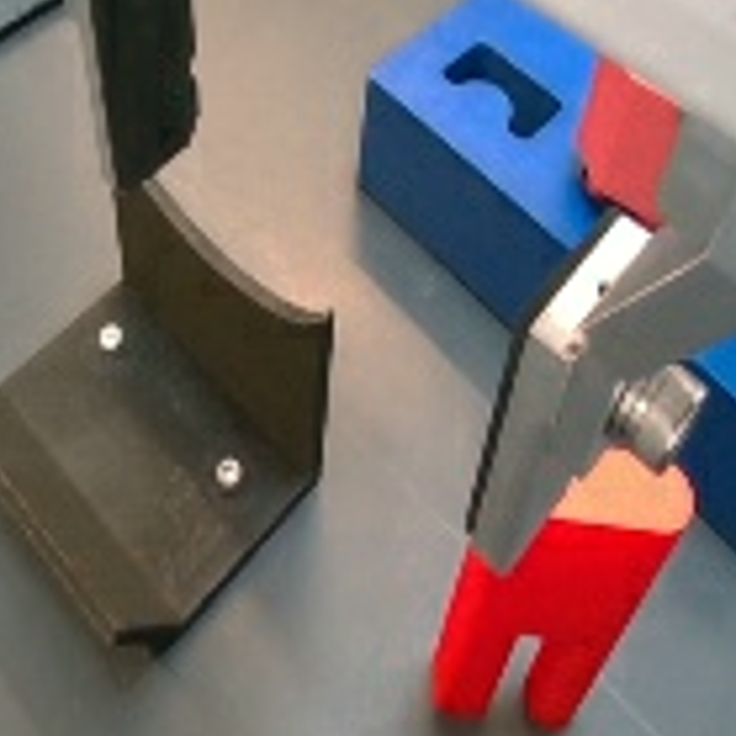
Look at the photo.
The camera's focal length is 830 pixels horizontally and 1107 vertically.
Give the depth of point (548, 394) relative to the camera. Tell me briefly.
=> Point (548, 394) sits 12.4 centimeters from the camera.
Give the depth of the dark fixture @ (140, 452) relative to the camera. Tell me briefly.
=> The dark fixture @ (140, 452) sits 33.0 centimeters from the camera.
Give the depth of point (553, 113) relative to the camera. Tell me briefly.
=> Point (553, 113) sits 40.6 centimeters from the camera.
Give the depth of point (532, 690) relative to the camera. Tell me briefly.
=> Point (532, 690) sits 29.6 centimeters from the camera.
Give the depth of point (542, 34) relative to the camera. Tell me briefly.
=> Point (542, 34) sits 42.5 centimeters from the camera.
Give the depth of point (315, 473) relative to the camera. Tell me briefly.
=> Point (315, 473) sits 33.6 centimeters from the camera.
